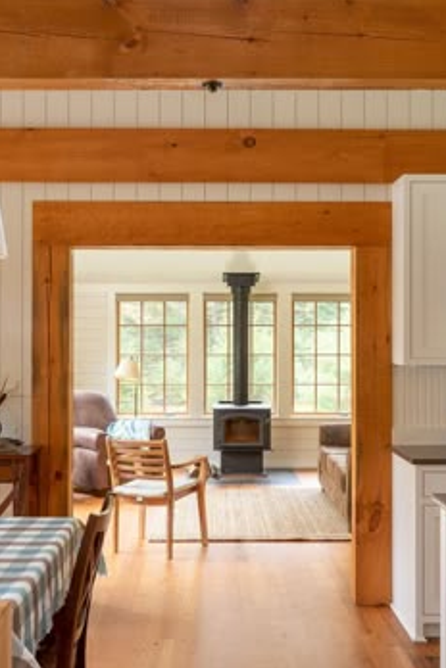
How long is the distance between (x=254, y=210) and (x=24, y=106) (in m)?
1.36

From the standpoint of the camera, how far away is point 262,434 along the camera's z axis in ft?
32.5

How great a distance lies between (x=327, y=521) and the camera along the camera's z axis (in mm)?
7427

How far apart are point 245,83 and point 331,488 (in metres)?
5.66

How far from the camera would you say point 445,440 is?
500 cm

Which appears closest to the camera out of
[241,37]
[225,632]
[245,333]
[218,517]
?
[241,37]

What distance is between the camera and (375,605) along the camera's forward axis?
16.2 ft

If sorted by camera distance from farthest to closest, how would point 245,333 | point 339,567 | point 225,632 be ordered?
1. point 245,333
2. point 339,567
3. point 225,632

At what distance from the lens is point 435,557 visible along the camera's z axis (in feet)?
14.3

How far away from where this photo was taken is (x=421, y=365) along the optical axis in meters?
4.79

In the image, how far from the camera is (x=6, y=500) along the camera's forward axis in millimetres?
4614

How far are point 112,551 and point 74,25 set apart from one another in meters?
4.08

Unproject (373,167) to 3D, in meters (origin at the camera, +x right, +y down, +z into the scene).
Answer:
(0.82, -0.89, 5.04)

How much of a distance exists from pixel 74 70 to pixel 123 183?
2.01 metres

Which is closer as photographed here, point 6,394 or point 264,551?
point 6,394

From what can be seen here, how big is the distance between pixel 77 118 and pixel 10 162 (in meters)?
0.44

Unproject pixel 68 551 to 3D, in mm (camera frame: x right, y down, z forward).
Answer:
(-559, 789, 3257)

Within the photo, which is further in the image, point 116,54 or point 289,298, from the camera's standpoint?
point 289,298

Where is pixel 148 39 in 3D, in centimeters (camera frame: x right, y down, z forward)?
(-24, -94, 302)

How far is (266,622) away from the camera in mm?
4612

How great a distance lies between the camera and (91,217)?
501 centimetres

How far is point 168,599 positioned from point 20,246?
2121 mm
